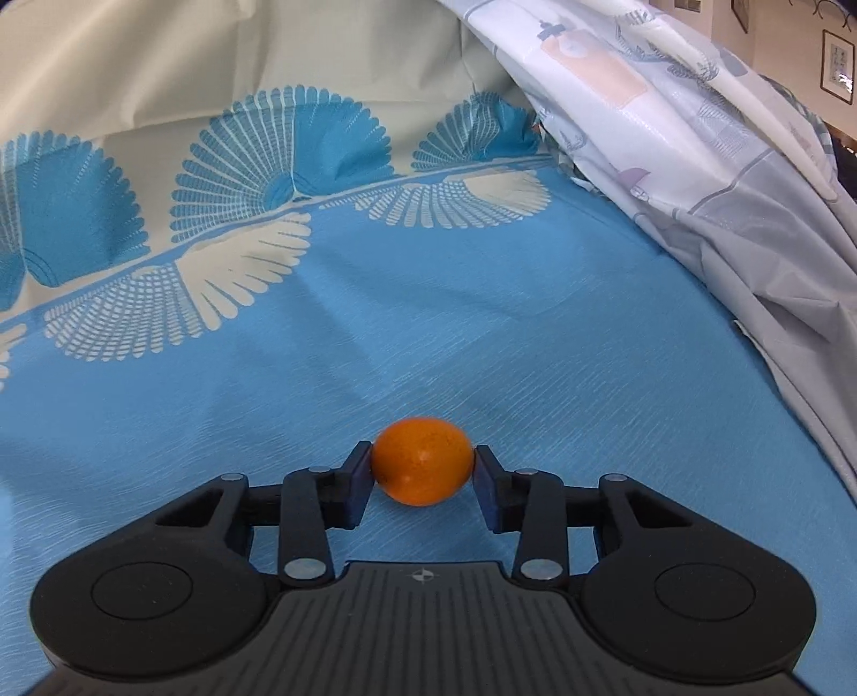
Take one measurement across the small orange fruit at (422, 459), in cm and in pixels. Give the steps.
Real size ≈ 3.0 cm
Edges: (422, 417), (422, 506)
Size in the image = 506 − 417 = 89 px
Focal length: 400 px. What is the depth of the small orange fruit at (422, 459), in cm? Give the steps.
Depth = focal length × real size / size in the image = 400 × 3.0 / 89 = 13.5 cm
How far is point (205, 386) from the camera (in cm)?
19.8
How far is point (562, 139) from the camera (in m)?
0.46
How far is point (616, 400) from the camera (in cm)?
19.7
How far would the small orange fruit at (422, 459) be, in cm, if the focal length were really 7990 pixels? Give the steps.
Depth = focal length × real size / size in the image = 7990 × 3.0 / 89 = 269.3 cm
